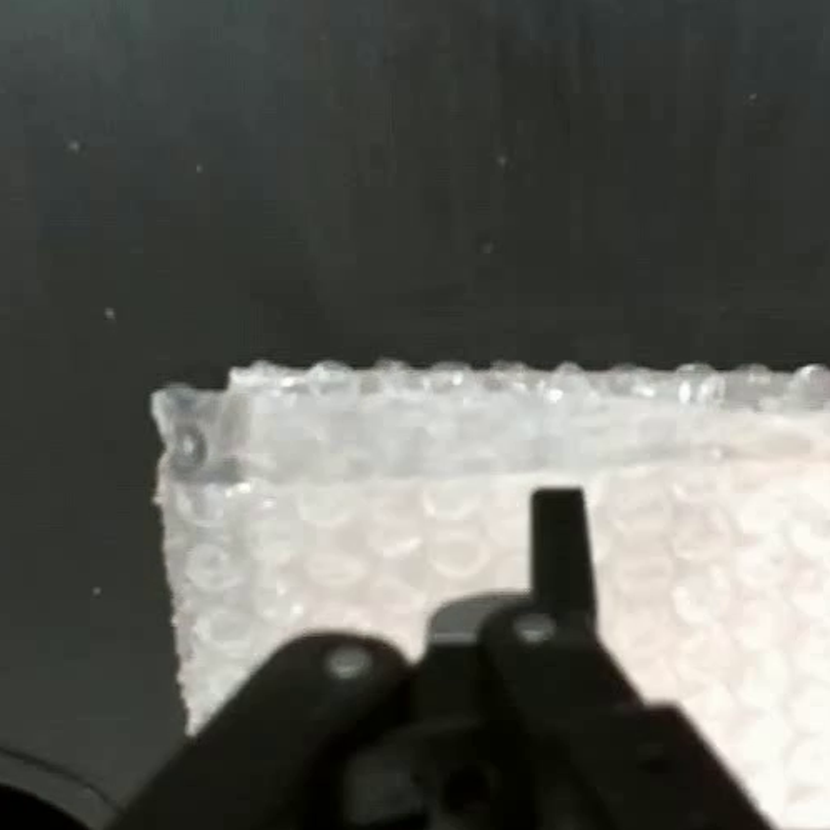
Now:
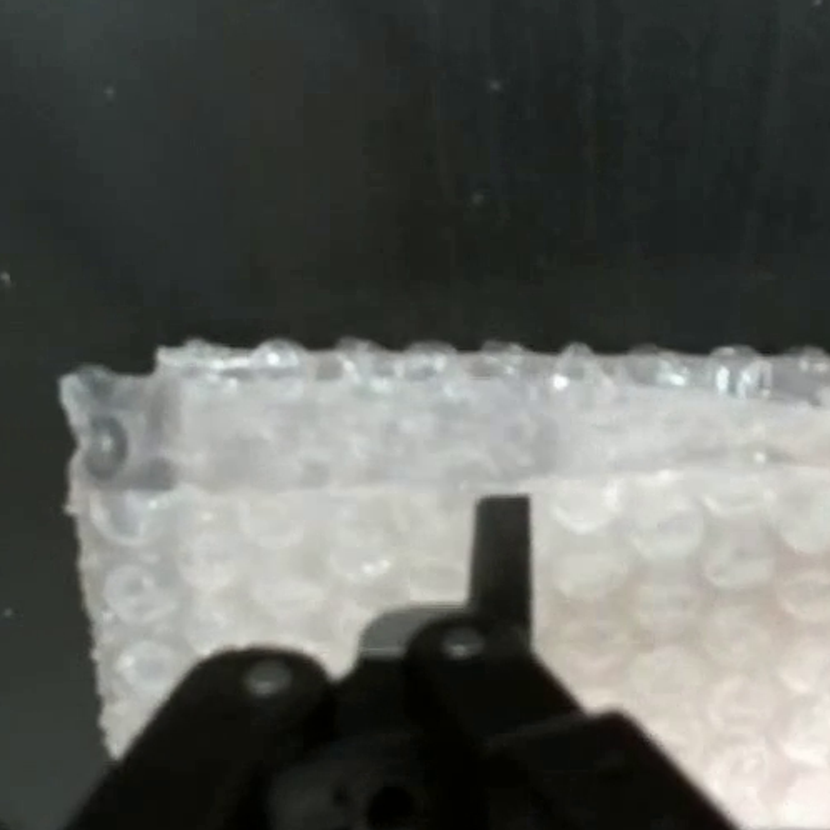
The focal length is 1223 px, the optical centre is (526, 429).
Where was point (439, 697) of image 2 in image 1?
on the gripper
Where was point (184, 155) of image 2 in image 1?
[257, 216]
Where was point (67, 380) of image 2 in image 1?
[157, 396]
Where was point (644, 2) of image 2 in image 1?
[618, 96]
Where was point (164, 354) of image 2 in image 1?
[235, 373]
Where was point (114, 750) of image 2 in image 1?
[191, 706]
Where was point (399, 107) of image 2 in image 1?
[427, 178]
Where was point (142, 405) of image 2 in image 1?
[218, 415]
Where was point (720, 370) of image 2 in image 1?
[683, 383]
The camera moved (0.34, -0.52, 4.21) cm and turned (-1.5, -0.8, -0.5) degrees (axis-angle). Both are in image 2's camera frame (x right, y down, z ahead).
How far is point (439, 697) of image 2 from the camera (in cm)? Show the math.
Same point in image 1: it moves with the camera, so can't triangulate
Depth: about 11.3 cm
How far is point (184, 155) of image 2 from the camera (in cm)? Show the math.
Same point in image 1: (257, 216)
Lens distortion: small
With the camera's turn undone = (257, 216) rotated by (1.5, 0.8, 0.5) degrees = (276, 181)
Disparity in x = 276 - 184 = 92 px
Pixels from centre = 276 - 526 = -250 px
Depth = (focal length * move right - pixels from centre * move ahead) / disparity = (1223 * 0.34 - (-250) * 4.21) / 92 = (415.82 - (-1052.5)) / 92 = 1468.32 / 92 = 16.0 cm
